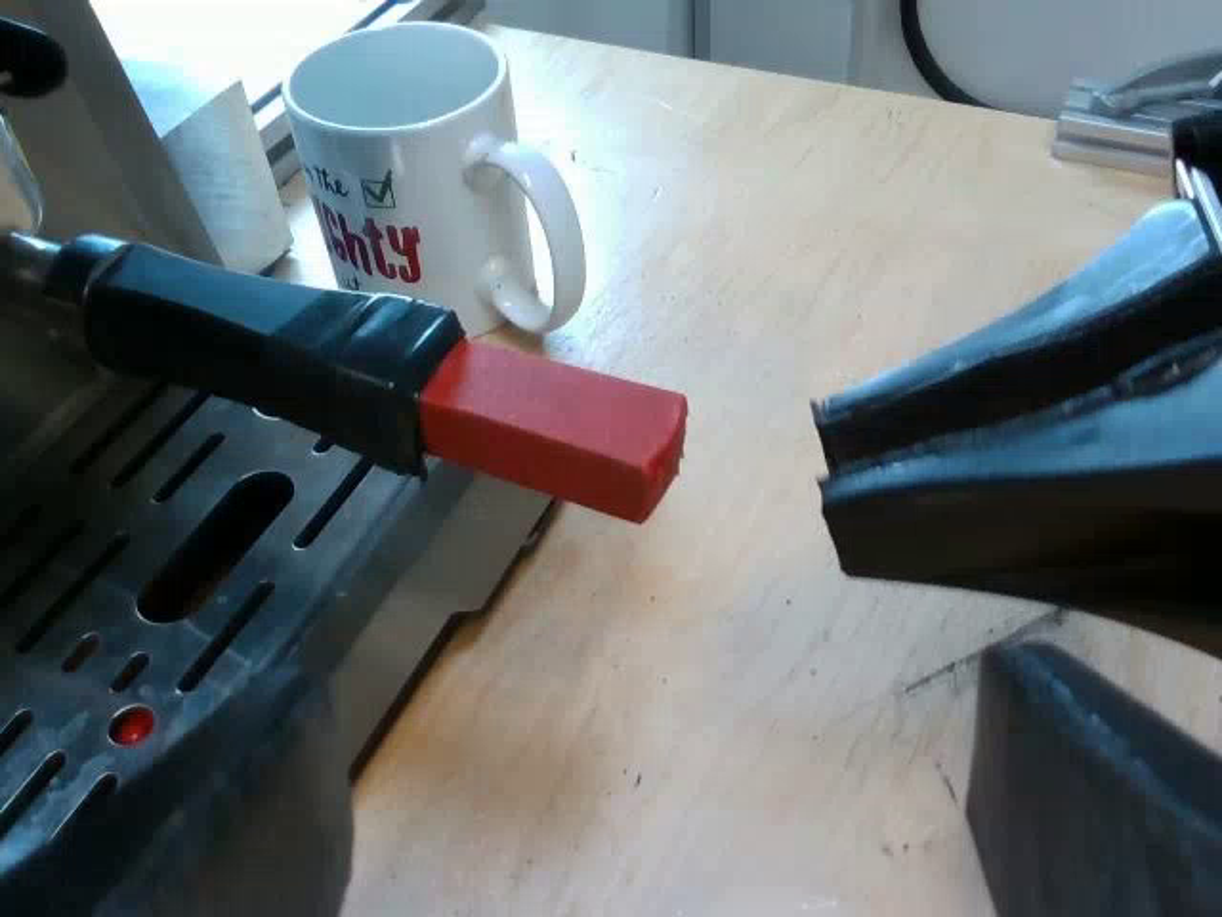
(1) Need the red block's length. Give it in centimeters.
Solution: ~5 centimetres.
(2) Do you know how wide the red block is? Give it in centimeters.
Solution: ~2 centimetres.
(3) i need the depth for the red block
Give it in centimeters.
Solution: ~20 centimetres.
